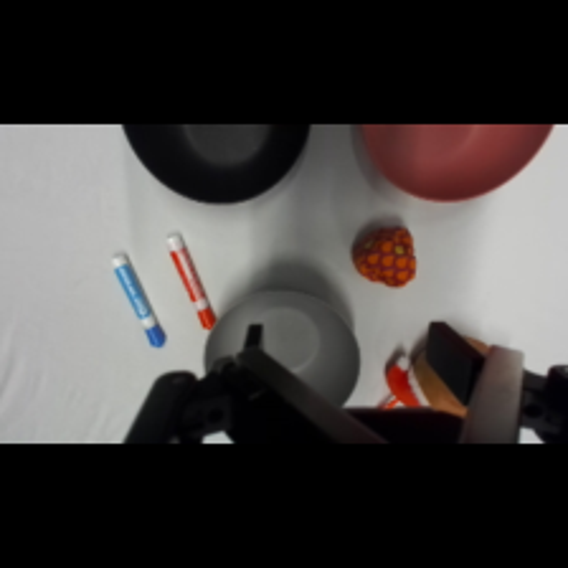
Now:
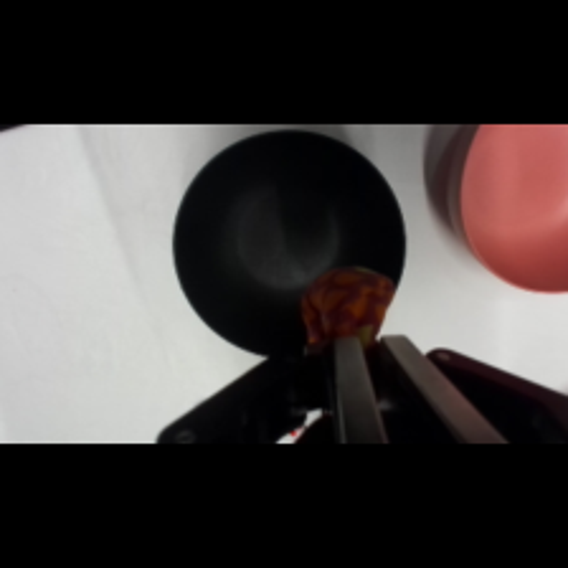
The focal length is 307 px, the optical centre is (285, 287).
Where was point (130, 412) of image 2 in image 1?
[54, 247]
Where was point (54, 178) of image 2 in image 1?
out of view
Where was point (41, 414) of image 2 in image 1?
out of view
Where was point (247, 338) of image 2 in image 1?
[166, 176]
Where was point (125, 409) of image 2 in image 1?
[50, 244]
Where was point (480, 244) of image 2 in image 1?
[385, 160]
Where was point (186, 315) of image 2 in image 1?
[125, 165]
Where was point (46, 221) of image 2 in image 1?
out of view
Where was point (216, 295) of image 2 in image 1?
[150, 137]
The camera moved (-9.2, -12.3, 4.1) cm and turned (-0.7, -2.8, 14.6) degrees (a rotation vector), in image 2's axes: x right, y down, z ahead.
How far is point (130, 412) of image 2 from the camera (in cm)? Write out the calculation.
Match in image 1: (54, 247)
Lens distortion: small
With the camera's turn undone = (54, 247) rotated by (0.7, 2.8, -14.6) degrees = (74, 300)
Parallax in y = 300 - 412 = -112 px
Pixels from centre = 300 - 287 = 13 px
Depth = (focal length * move down - pixels from centre * move ahead) / parallax = (307 * (-12.3) - 13 * 4.1) / (-112) = (-3776.1 - 53.3) / (-112) = -3829.4 / (-112) = 34.2 cm
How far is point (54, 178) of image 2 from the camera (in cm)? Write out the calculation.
Match in image 1: out of view, so can't triangulate
Depth: about 27.4 cm
